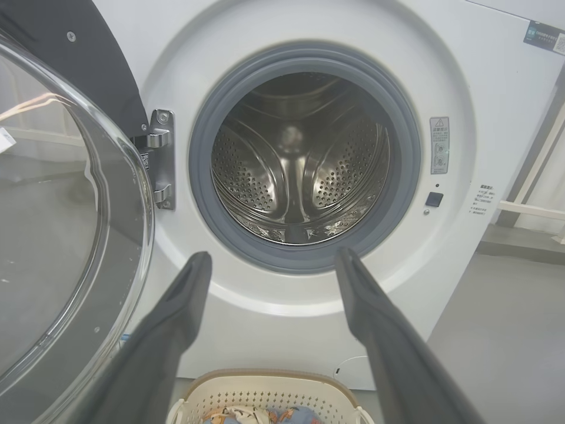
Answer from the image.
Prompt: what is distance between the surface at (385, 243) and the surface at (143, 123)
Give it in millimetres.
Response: Roughly 392 millimetres in a straight line.

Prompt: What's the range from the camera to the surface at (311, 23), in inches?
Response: Roughly 13.9 inches.

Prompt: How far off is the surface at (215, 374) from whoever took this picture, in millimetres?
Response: Depth: 471 millimetres.

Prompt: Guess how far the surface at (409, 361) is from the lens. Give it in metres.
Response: Depth: 0.061 metres.

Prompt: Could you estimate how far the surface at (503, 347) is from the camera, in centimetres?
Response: 83.2 centimetres.

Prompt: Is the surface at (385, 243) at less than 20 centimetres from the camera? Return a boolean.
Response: false

